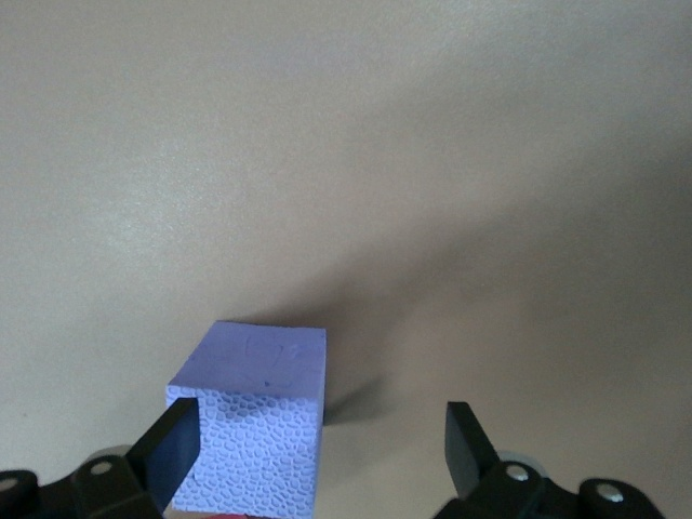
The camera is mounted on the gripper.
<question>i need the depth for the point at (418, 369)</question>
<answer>221 mm.</answer>
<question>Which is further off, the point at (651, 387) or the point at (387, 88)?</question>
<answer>The point at (651, 387).</answer>
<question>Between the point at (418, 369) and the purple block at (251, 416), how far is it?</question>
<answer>95 mm.</answer>
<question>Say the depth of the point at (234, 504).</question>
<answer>172 mm.</answer>
